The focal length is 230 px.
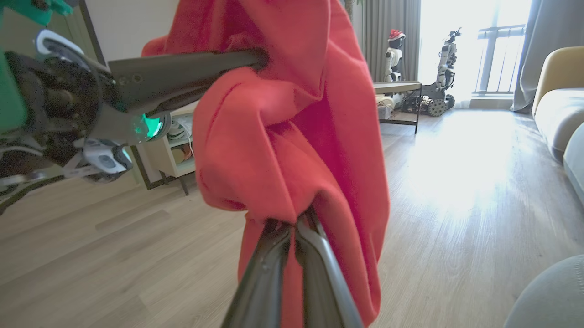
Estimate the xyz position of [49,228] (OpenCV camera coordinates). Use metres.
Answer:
(-1.378, 0.372, 1.245)

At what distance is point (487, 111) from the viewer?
8.815ft

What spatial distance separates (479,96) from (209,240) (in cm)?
355.4

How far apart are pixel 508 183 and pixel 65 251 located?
7.260 feet

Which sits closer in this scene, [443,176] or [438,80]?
[443,176]

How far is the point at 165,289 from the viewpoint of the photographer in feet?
2.458

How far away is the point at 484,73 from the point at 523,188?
253.6 cm

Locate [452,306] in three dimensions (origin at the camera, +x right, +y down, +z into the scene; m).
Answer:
(0.435, 0.388, 0.598)

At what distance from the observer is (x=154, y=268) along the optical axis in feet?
2.847

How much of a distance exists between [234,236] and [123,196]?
1.071 metres

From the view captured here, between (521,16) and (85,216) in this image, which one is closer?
(85,216)

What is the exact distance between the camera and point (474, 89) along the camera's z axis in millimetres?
2939

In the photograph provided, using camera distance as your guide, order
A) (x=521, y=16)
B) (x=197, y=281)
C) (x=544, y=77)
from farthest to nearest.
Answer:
(x=521, y=16) → (x=544, y=77) → (x=197, y=281)

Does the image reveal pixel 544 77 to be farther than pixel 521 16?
No

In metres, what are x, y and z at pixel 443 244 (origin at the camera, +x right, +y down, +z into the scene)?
(0.551, 0.296, 0.810)

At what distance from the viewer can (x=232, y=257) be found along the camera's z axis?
853mm

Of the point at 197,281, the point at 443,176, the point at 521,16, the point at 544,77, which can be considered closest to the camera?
the point at 197,281

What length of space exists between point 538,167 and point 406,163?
70.5 centimetres

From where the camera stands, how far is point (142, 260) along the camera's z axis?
3.018 feet

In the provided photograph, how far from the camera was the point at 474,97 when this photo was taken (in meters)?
2.892

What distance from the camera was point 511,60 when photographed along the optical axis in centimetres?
262.9

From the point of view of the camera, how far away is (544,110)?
1.686 m

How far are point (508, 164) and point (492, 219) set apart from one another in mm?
695
